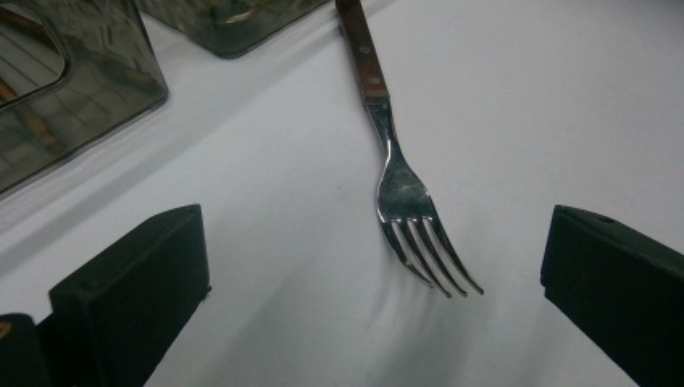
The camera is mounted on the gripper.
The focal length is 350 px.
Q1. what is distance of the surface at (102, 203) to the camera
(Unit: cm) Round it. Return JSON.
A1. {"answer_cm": 14}

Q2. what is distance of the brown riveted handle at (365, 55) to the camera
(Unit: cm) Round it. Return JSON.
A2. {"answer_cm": 19}

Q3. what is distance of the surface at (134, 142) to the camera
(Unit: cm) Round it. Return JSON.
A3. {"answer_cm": 16}

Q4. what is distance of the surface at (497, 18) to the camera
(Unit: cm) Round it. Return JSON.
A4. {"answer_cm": 24}

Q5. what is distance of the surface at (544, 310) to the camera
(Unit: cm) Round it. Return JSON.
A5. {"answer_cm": 13}

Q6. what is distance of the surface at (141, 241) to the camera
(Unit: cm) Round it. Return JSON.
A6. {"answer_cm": 7}

